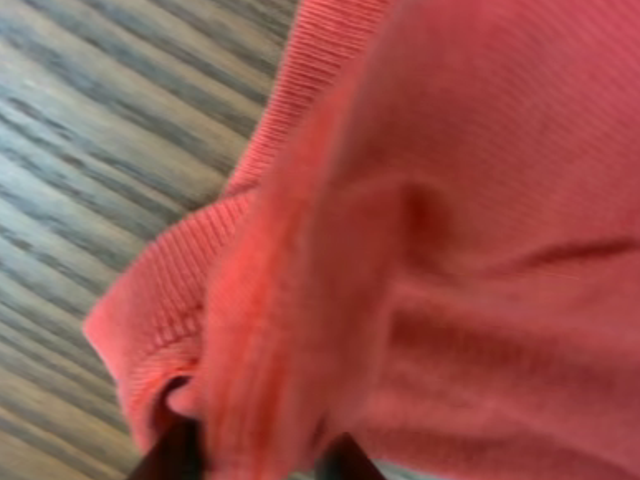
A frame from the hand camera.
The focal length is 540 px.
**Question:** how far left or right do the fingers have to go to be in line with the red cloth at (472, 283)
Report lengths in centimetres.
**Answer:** Just about 3.6 centimeters to the right.

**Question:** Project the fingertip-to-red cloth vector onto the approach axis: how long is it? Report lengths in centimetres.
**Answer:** About 0.8 centimeters.

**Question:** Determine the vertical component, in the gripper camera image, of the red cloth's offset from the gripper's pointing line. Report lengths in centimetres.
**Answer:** I'd say 2.8 centimeters up.

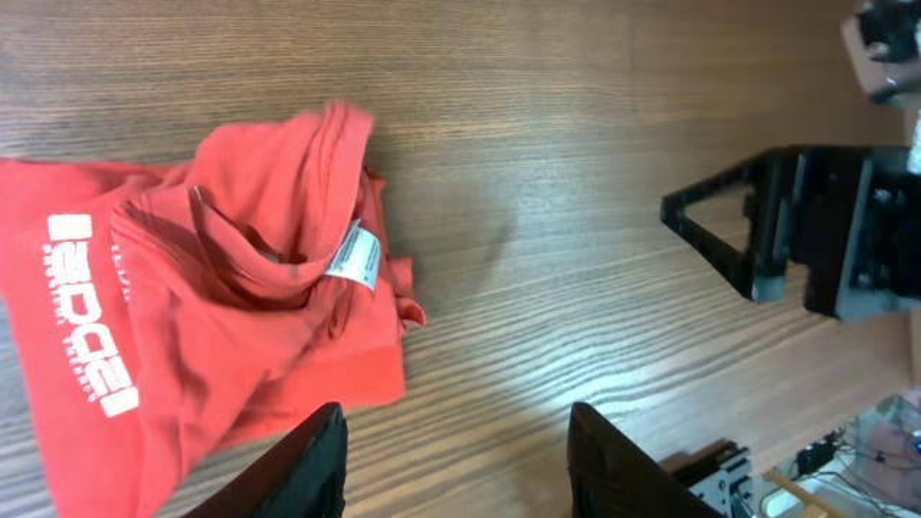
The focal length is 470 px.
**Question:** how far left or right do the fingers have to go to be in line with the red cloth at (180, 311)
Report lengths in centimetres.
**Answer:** Just about 13.4 centimeters to the left.

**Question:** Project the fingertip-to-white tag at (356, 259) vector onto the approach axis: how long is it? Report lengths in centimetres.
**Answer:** About 16.0 centimeters.

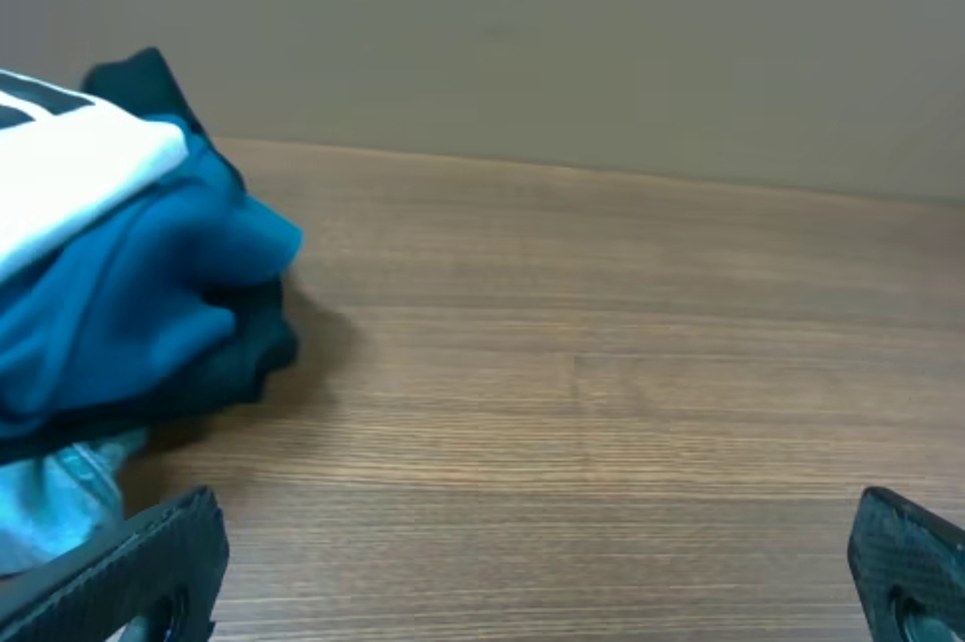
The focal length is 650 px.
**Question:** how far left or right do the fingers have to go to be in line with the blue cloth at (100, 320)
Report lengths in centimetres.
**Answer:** Just about 16.0 centimeters to the left.

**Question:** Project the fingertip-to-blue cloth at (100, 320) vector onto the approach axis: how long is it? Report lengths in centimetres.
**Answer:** About 13.3 centimeters.

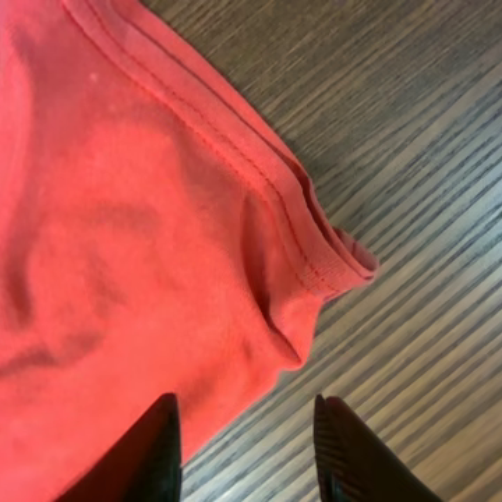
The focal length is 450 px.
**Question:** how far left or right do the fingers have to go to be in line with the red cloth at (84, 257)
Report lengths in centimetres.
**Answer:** Just about 6.3 centimeters to the left.

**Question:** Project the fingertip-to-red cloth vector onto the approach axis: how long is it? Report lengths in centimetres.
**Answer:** About 7.5 centimeters.

